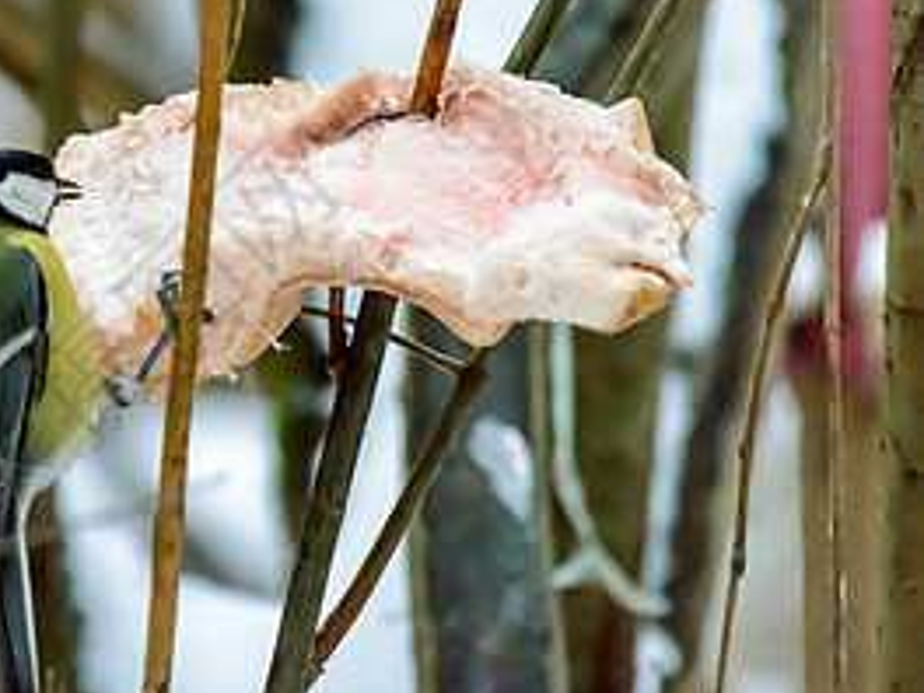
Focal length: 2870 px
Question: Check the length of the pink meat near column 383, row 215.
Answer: Approx. 0.136 m.

